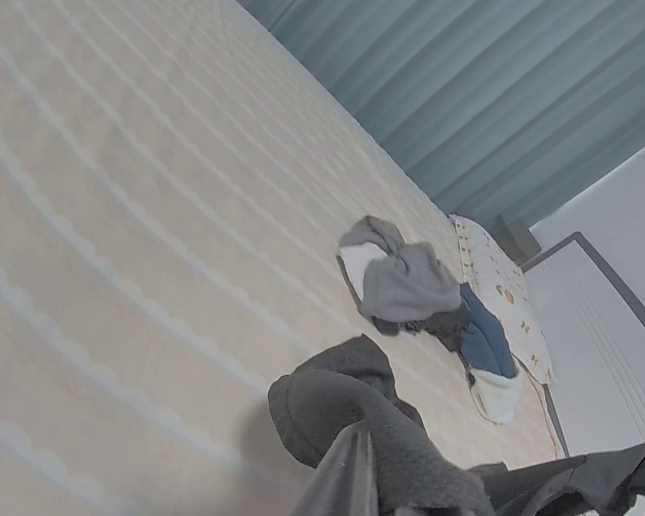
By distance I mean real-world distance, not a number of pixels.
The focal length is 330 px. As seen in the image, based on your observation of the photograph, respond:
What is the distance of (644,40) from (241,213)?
1.986 meters

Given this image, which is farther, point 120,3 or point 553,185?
point 553,185

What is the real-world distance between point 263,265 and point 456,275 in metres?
0.747

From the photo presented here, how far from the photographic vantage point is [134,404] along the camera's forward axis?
223 mm

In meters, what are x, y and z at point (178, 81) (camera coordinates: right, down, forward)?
(-0.254, -0.297, 0.510)

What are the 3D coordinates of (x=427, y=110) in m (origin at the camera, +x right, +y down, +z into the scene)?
(0.487, -0.716, 1.448)

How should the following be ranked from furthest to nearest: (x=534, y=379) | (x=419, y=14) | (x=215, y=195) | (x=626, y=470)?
(x=419, y=14) → (x=534, y=379) → (x=215, y=195) → (x=626, y=470)

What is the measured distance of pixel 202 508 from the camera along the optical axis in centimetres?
20.6

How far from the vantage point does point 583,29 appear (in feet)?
3.375

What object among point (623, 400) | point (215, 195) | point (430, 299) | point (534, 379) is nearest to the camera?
point (215, 195)

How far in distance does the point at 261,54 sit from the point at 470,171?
1.157m

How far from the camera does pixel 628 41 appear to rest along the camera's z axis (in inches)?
38.17

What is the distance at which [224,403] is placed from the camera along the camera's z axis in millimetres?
274

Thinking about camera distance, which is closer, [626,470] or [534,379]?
[626,470]

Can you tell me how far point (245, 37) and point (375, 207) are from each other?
68.8 cm

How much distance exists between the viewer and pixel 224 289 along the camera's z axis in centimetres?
35.0

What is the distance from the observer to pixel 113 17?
18.58 inches

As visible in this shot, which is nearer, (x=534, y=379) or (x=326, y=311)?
(x=326, y=311)

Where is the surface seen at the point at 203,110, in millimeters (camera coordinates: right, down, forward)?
(-203, -241, 514)

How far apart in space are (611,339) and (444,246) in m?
0.664

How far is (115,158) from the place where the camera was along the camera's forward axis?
0.337 m

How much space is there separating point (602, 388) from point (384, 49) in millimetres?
1613

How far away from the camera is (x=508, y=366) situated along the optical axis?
1.840 feet
